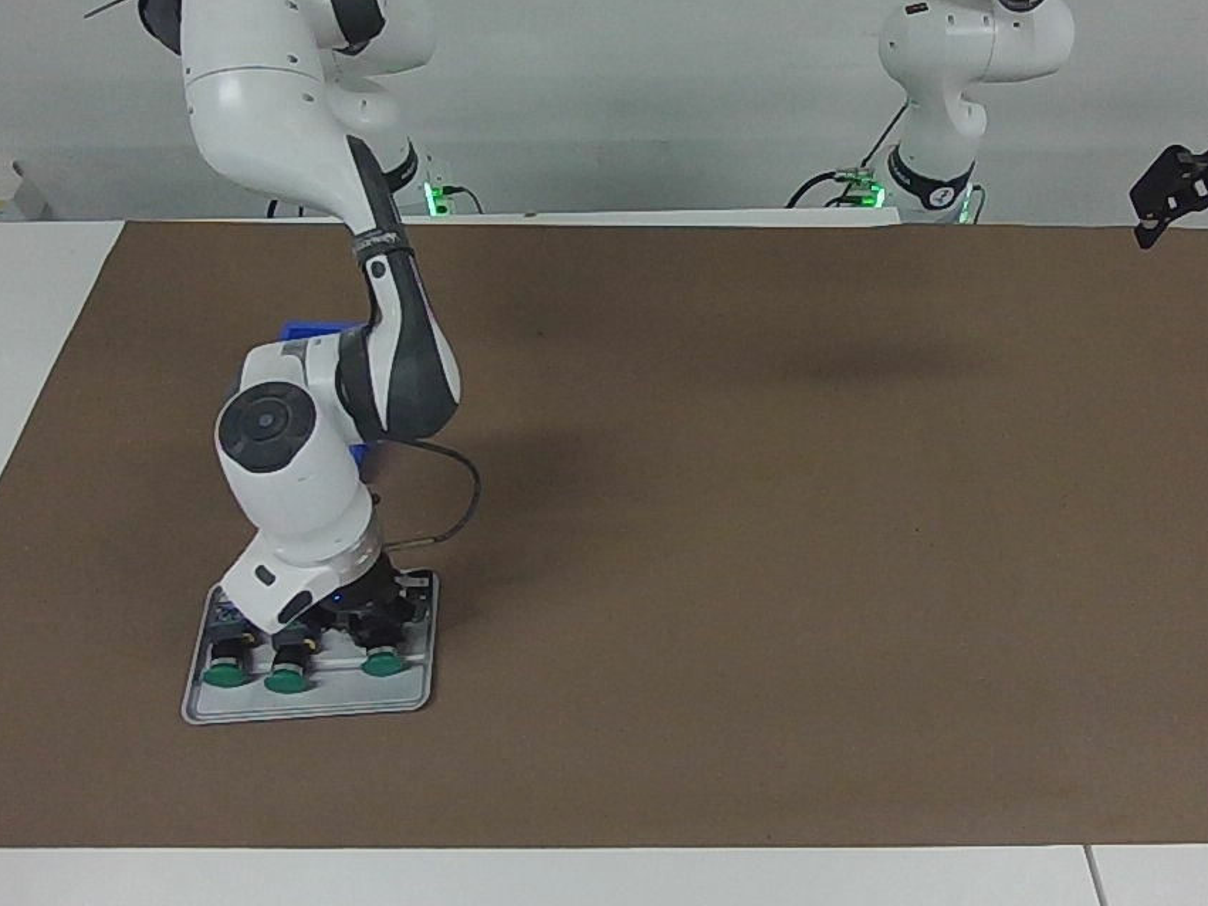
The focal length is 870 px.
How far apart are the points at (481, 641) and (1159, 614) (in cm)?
70.9
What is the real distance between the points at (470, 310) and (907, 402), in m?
0.57
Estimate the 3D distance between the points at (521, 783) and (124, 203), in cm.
173.7
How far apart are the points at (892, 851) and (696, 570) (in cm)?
31.9
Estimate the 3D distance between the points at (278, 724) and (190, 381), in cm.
45.4
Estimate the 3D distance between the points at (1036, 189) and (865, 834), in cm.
169.0
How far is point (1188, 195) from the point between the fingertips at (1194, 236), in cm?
7.5
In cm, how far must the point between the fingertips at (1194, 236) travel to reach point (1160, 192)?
10.3
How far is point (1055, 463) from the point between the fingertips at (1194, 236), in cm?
34.4
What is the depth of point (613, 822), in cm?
79.2
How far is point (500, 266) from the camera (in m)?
1.20
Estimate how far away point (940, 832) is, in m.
0.79
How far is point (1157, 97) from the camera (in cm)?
184.6
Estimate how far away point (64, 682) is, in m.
0.86
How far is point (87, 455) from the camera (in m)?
1.00
